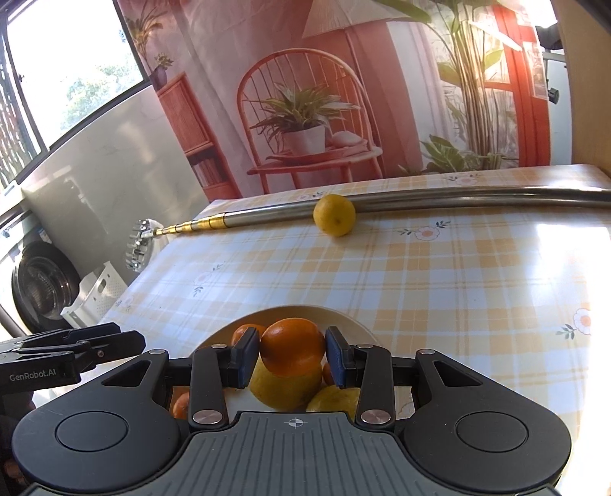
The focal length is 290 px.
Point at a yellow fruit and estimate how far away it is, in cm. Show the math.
Pixel: (334, 210)
Opposite edges: (315, 205), (354, 225)
Span in the image = √((354 - 315)² + (225 - 205)²) = 44 px
Physical span ≈ 5.6 cm
Distance from the camera = focal length × physical span / span in the image = 290 × 5.6 / 44 = 36.9 cm
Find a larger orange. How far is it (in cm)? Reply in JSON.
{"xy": [291, 348], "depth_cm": 12.5}
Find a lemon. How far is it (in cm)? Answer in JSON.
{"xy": [332, 398], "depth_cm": 14.8}
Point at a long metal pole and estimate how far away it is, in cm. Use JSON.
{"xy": [472, 197], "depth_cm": 31.2}
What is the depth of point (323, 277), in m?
0.327
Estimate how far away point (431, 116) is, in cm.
59.1
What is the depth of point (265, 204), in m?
0.564
